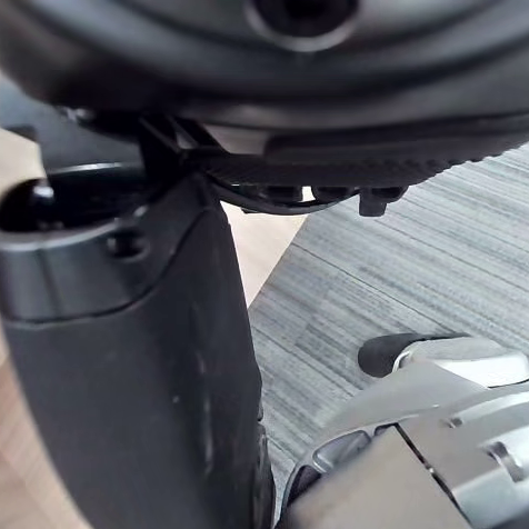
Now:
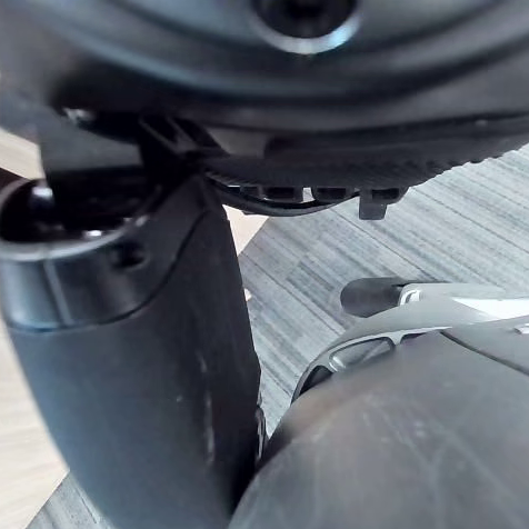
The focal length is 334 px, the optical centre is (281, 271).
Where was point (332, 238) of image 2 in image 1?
[339, 296]
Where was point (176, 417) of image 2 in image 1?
on the gripper
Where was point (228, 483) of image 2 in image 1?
on the gripper
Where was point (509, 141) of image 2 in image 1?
on the gripper
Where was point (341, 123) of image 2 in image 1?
on the gripper
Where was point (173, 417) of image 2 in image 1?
on the gripper
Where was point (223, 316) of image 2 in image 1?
on the gripper
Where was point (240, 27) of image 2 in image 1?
moved
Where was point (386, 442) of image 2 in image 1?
out of view
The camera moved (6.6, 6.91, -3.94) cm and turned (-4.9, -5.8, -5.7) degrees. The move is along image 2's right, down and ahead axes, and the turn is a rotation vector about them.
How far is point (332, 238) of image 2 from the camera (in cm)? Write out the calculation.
Match in image 1: (339, 296)
Lens distortion: small
With the camera's turn undone = (339, 296) rotated by (4.9, 5.8, 5.7) degrees = (373, 275)
Shift in x = 373 - 332 = 41 px
Pixels from centre = 373 - 281 = 92 px
Depth = (focal length × move right - pixels from centre × move ahead) / shift = (334 × 6.6 - 92 × (-3.94)) / 41 = (2204.4 - (-362.48)) / 41 = 2566.88 / 41 = 62.6 cm
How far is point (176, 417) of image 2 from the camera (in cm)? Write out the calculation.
Match in image 1: it moves with the camera, so can't triangulate
Depth ≈ 6.2 cm
